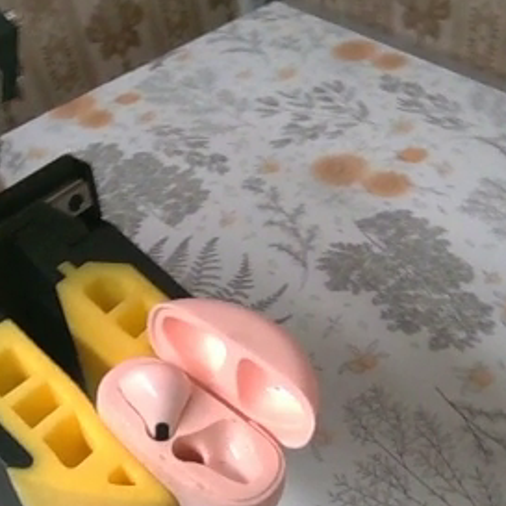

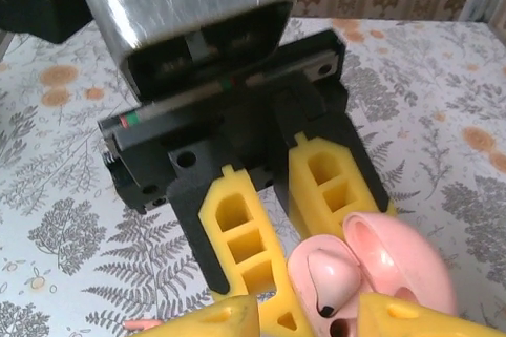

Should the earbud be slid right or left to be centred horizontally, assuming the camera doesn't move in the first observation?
right
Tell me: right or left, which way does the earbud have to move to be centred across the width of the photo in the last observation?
left
